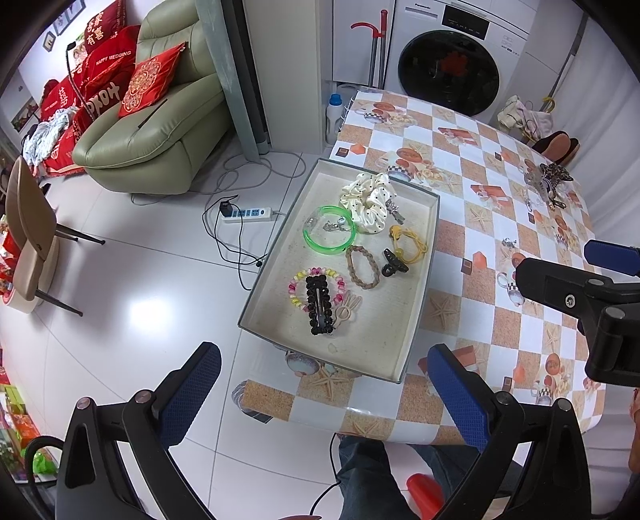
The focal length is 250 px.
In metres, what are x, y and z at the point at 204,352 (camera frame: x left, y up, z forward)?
(0.051, -0.034, 0.093)

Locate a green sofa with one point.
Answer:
[160,132]

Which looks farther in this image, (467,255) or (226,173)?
(226,173)

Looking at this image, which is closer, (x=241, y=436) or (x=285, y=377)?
(x=285, y=377)

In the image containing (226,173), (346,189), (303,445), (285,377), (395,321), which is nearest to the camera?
(285,377)

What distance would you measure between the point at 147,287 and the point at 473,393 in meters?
1.218

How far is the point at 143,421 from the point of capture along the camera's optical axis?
0.171ft

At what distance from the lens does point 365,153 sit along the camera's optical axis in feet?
1.409

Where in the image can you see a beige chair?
(32, 240)

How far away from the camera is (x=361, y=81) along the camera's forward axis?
946 millimetres

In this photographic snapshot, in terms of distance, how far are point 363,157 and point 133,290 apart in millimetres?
1136

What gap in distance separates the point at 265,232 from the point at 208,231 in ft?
0.892

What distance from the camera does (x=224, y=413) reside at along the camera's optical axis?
75.6cm

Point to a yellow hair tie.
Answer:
(410, 244)

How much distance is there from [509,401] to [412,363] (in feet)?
0.846

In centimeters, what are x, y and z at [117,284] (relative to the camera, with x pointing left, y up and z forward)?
(104.4, -5.5, 93.2)

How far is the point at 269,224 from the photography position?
1.022 m

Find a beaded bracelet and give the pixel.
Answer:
(298, 286)

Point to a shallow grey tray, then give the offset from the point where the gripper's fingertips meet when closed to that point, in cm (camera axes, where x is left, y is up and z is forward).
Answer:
(360,340), offset (-4.9, -5.2, 17.9)

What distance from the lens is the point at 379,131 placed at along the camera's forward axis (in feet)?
1.488

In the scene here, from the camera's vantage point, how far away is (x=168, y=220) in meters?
1.043

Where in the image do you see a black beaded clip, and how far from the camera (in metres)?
(320, 304), 0.313 metres

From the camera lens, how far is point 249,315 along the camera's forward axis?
12.38 inches
